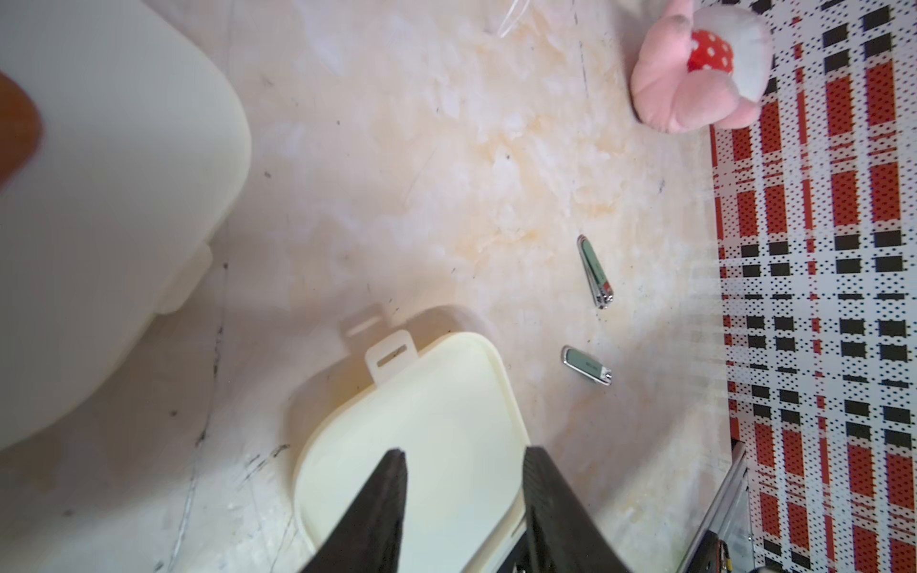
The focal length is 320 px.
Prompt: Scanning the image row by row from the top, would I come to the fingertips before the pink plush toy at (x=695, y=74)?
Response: No.

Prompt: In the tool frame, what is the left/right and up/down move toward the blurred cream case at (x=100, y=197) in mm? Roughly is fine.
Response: Left: 81 millimetres, up: 71 millimetres.

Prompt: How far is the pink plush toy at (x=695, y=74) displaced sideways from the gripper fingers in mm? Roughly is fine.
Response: Right: 187 millimetres.

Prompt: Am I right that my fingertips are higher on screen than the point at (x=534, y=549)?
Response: Yes.

